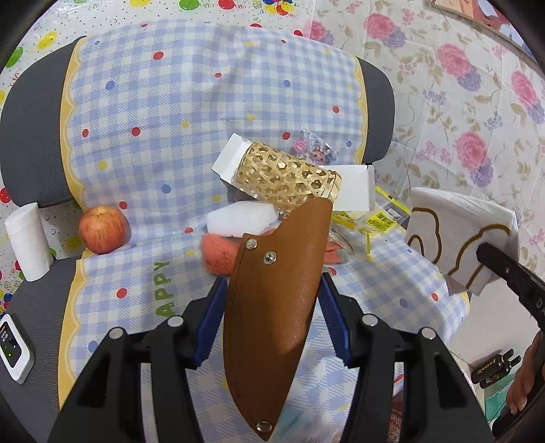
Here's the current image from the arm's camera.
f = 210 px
[INFO] pixel column 130, row 87 z-depth: 0.182 meters
[INFO] pixel column 419, row 284 z-depth: 0.252 meters
[INFO] pixel column 118, row 95 z-depth: 0.179 meters
[INFO] pixel column 225, row 78 z-depth: 0.245 meters
[INFO] pixel column 444, row 174 z-depth: 0.440 meters
